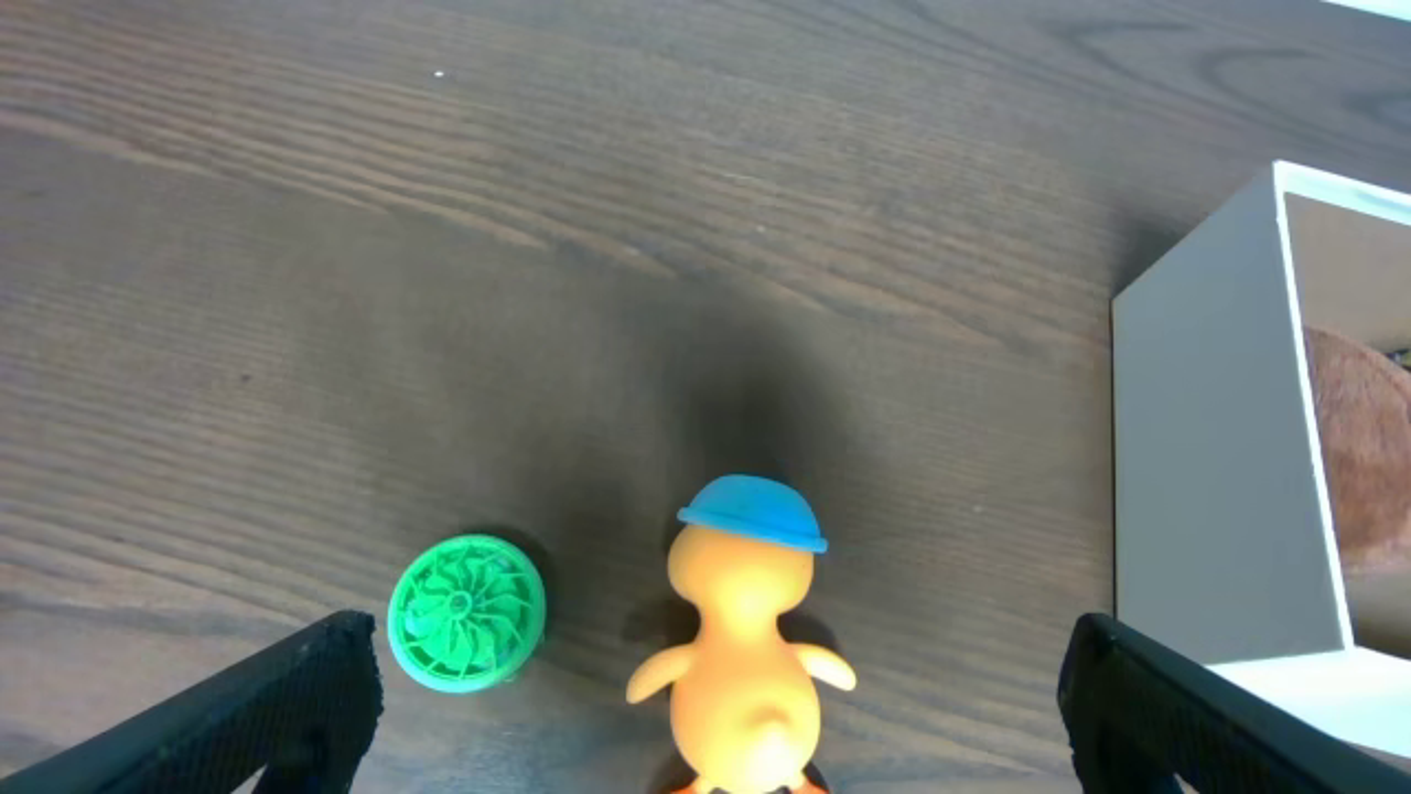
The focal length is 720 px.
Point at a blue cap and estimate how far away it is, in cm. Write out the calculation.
Position in the image: (746, 506)
Endpoints: (698, 494), (816, 522)
Size in the image = √((816 − 698)² + (522 − 494)²) = 121 px
True size ≈ 4.3 cm
Distance from the camera = focal length × true size / size in the image = 720 × 4.3 / 121 = 25.6 cm
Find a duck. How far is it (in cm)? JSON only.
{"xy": [746, 713], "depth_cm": 21.7}
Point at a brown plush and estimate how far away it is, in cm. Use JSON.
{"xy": [1359, 382], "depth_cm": 24.9}
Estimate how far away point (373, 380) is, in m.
0.30
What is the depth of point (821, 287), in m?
0.34
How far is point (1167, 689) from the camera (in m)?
0.08
